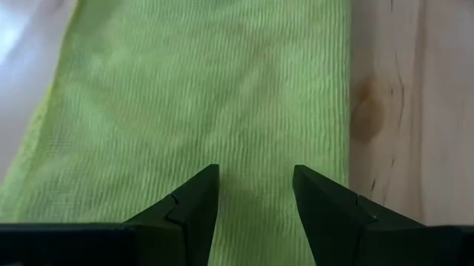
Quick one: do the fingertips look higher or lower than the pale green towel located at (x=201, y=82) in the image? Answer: Lower.
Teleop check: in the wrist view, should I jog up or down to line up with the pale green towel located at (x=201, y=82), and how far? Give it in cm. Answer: Up by 3.9 centimeters.
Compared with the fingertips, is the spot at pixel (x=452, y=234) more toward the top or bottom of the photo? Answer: Bottom.
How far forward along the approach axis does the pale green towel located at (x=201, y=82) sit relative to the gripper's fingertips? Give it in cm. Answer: 2.8 centimeters.
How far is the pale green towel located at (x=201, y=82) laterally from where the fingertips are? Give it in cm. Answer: Left by 2.9 centimeters.
